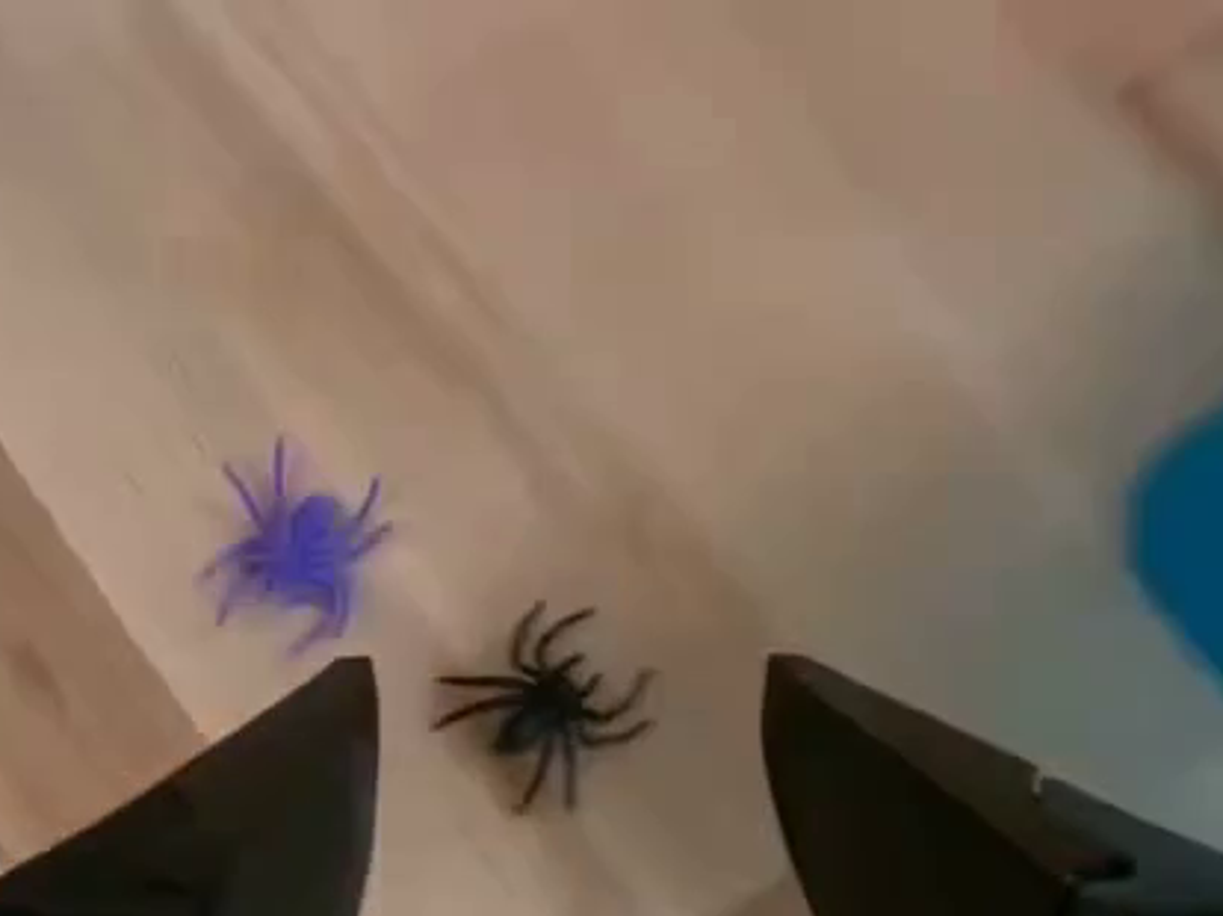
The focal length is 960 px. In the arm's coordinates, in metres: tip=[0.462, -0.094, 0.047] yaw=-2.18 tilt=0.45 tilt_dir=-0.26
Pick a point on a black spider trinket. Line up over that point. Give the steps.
Black spider trinket: pixel (545, 704)
Spot straight below the gripper: (606, 666)
Error right in the image: about -0.010 m
Error up in the image: about -0.006 m
Image right, in the arm's axes = (cos(yaw), sin(yaw)) = (cos(-2.18), sin(-2.18)) = (-0.572, -0.820)
Image up, in the arm's axes = (-sin(yaw), cos(yaw)) = (0.820, -0.572)
Move = error right * image right + error up * image up = -0.010 * (-0.572, -0.820) + (-0.006) * (0.820, -0.572) = (0.001, 0.012) m
Target = tip + move = (0.462, -0.094) + (0.001, 0.012) = (0.463, -0.082) m
Distance to move = sqrt(0.001^2 + 0.012^2) = 0.012 m
Lined up before the move (within 0.02 m)? 0.012 < 0.02, so yes
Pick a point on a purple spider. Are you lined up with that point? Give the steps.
Purple spider: pixel (296, 548)
Spot straight below the gripper: (606, 666)
Error right in the image: about -0.051 m
Error up in the image: about 0.018 m
Image right, in the arm's axes = (cos(yaw), sin(yaw)) = (cos(-2.18), sin(-2.18)) = (-0.572, -0.820)
Image up, in the arm's axes = (-sin(yaw), cos(yaw)) = (0.820, -0.572)
Move = error right * image right + error up * image up = -0.051 * (-0.572, -0.820) + 0.018 * (0.820, -0.572) = (0.044, 0.032) m
Target = tip + move = (0.462, -0.094) + (0.044, 0.032) = (0.506, -0.062) m
Distance to move = sqrt(0.044^2 + 0.032^2) = 0.054 m
Lined up (within 0.02 m)? 0.054 >= 0.02, so no
